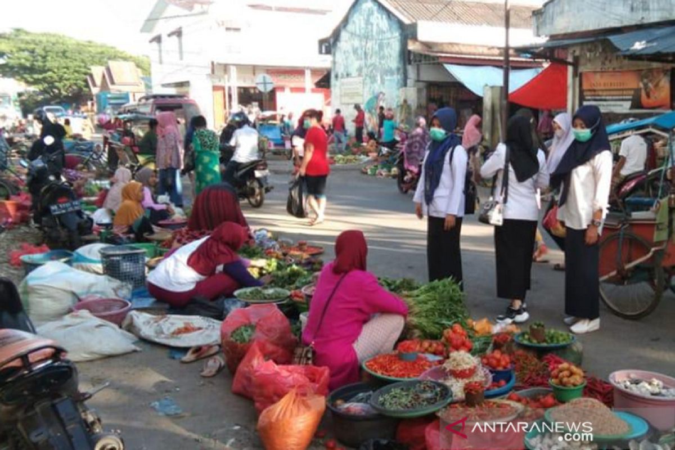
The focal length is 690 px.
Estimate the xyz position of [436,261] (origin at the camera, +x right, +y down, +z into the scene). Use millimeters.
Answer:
(966, 360, 6754)

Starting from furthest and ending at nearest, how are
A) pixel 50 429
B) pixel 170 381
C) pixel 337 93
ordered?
pixel 337 93, pixel 170 381, pixel 50 429

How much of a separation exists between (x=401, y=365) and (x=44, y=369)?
2.21 meters

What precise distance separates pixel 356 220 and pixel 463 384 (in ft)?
26.4

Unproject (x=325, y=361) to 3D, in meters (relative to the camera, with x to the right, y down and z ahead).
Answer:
(-0.08, 0.91, 4.62)

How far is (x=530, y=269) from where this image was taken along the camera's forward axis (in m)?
6.23

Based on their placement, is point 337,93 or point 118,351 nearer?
point 118,351

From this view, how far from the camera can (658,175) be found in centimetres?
730

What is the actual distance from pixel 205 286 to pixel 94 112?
51447 millimetres

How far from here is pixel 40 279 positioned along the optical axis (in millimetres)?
6352

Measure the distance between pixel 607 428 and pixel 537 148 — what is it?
309 centimetres

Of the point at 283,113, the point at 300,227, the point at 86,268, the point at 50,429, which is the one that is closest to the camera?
the point at 50,429

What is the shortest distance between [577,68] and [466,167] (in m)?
10.7

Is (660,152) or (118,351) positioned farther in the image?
(660,152)

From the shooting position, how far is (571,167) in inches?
227

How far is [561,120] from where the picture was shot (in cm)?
606

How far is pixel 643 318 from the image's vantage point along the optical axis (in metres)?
6.25

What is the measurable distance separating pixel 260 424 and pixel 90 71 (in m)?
60.5

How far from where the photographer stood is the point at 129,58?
70.1 meters

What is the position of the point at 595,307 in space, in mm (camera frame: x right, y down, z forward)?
(2209, 706, 5914)

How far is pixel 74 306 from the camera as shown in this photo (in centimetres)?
629

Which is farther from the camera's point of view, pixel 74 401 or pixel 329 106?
pixel 329 106

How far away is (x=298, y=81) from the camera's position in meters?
37.9
